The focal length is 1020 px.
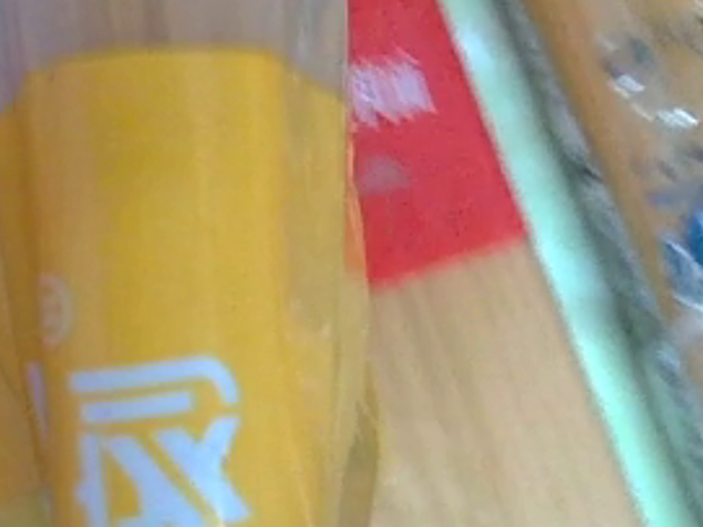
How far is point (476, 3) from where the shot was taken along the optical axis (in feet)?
0.78

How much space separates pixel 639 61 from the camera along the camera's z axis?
0.713ft

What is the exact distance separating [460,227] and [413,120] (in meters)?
0.02

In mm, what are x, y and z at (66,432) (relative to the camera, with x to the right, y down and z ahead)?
(-15, 9, 53)

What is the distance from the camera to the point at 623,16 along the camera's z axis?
0.22 meters

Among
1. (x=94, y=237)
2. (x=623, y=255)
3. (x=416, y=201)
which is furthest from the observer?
(x=623, y=255)

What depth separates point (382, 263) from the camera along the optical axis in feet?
0.62

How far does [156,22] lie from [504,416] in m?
0.15

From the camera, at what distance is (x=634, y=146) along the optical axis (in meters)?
0.22

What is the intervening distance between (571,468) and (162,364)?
162 mm

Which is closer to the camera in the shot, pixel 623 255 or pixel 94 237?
pixel 94 237

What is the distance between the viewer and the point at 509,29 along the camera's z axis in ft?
0.78

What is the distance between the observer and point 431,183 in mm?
198

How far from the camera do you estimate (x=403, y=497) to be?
18.7 centimetres

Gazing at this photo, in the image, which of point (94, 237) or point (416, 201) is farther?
point (416, 201)

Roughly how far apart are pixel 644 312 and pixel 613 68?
0.05m

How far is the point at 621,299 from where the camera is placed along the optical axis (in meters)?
0.23

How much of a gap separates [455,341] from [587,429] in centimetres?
3.4

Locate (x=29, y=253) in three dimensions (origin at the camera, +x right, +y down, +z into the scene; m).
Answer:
(-0.018, -0.001, 0.055)

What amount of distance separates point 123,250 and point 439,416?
0.471 feet

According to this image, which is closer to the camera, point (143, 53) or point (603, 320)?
point (143, 53)

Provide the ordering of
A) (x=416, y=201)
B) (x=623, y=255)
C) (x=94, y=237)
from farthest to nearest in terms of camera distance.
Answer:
(x=623, y=255)
(x=416, y=201)
(x=94, y=237)

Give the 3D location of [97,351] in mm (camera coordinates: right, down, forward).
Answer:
(-13, 5, 52)
